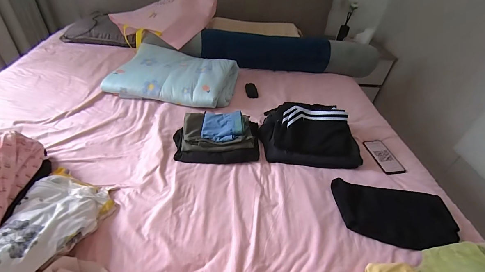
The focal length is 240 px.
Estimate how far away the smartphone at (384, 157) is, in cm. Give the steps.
Edges: (362, 142), (406, 171)
Physical span across the view ≈ 19.2 cm
Span in pixels = √((406 − 362)² + (171 − 142)²) = 53 px
Distance = focal length × physical span ÷ span in pixels = 240 × 19.2 ÷ 53 = 86.9 cm
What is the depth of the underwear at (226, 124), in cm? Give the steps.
Edges: (202, 127), (246, 127)
Physical span across the view ≈ 15.3 cm
Span in pixels = 246 − 202 = 44 px
Distance = focal length × physical span ÷ span in pixels = 240 × 15.3 ÷ 44 = 83.5 cm
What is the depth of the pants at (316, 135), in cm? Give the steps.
Edges: (259, 135), (358, 144)
Physical span across the view ≈ 35.8 cm
Span in pixels = √((358 − 259)² + (144 − 135)²) = 99 px
Distance = focal length × physical span ÷ span in pixels = 240 × 35.8 ÷ 99 = 86.8 cm
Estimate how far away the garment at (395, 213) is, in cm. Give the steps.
Edges: (337, 206), (459, 228)
Physical span across the view ≈ 34.4 cm
Span in pixels = √((459 − 337)² + (228 − 206)²) = 124 px
Distance = focal length × physical span ÷ span in pixels = 240 × 34.4 ÷ 124 = 66.6 cm
